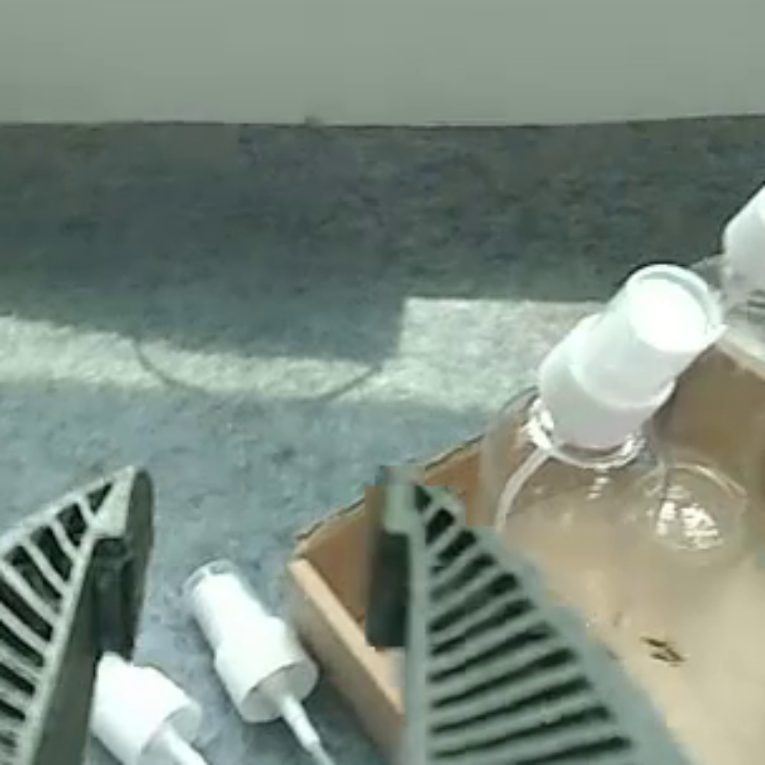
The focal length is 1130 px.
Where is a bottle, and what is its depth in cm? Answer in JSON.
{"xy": [567, 454], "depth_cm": 24.2}
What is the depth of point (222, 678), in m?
0.298
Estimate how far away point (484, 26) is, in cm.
44.8
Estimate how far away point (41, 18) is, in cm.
46.4
